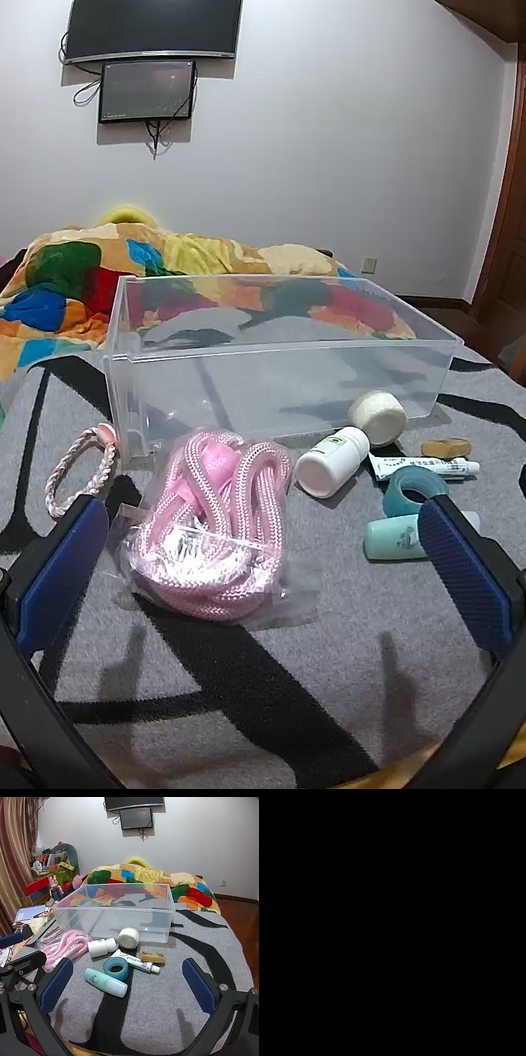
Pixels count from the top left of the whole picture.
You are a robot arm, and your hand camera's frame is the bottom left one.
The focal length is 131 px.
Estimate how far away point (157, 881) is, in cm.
85.1
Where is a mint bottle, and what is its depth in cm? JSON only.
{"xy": [105, 982], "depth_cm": 16.7}
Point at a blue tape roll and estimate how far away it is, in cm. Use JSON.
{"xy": [116, 968], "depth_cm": 20.8}
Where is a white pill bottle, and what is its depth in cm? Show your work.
Pixel: (102, 946)
Endpoints: (88, 950), (116, 944)
Size in pixels = √((116 - 88)² + (950 - 944)²) = 29 px
Actual size ≈ 5.1 cm
Depth = focal length · actual size / size in pixels = 131 · 5.1 / 29 = 23.0 cm
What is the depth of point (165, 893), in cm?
34.5
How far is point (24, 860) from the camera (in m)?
1.315
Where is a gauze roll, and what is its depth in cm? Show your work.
Pixel: (129, 937)
Endpoints: (125, 948), (132, 927)
Size in pixels = √((132 - 125)² + (948 - 927)²) = 22 px
Actual size ≈ 4.2 cm
Depth = focal length · actual size / size in pixels = 131 · 4.2 / 22 = 25.0 cm
